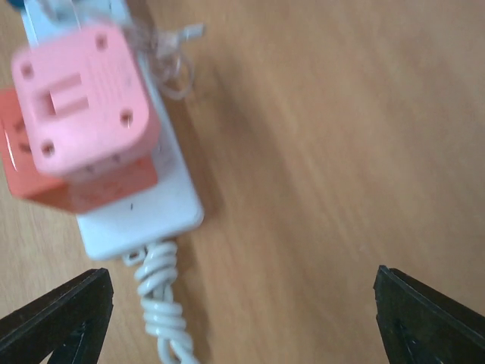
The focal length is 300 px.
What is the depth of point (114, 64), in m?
0.130
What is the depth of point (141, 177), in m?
0.171
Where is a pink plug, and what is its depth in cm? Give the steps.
Position in the image: (92, 119)
Endpoints: (59, 38), (107, 171)
Size in pixels = √((107 - 59)² + (171 - 38)²) = 141 px
Actual size ≈ 6.4 cm
Depth = focal length · actual size / size in pixels = 300 · 6.4 / 141 = 13.6 cm
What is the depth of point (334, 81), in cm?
25.9
